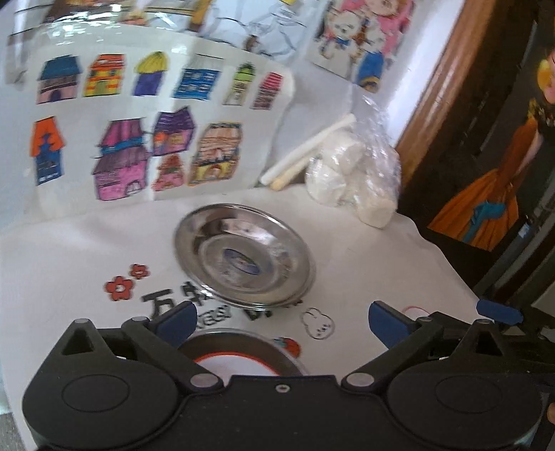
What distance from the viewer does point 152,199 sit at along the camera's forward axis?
35.6 cm

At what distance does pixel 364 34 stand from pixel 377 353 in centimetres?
52.6

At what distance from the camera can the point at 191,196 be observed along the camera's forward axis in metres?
0.397

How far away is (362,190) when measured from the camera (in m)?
0.497

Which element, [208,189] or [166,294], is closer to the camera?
[166,294]

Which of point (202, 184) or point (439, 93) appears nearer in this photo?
point (202, 184)

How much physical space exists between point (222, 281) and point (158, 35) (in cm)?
28.5

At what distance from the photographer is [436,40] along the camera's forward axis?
1.480 ft

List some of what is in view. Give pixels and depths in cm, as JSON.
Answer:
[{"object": "steel bowl", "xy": [240, 350], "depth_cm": 18.5}, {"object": "white printed tablecloth", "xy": [368, 265], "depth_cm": 42.0}]

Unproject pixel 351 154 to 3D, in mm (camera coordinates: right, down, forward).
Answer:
(134, -130, 460)

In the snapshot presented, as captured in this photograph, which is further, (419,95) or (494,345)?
(419,95)

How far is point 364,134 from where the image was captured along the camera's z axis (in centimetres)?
44.8

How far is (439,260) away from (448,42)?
54.3cm

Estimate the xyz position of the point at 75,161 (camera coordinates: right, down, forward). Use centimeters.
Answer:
(-23.8, -7.9, 24.1)

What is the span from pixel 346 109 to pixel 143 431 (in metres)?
0.576

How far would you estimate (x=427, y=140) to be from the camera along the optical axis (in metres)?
0.551

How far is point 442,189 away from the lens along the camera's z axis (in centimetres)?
78.4

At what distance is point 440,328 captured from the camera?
0.254 feet
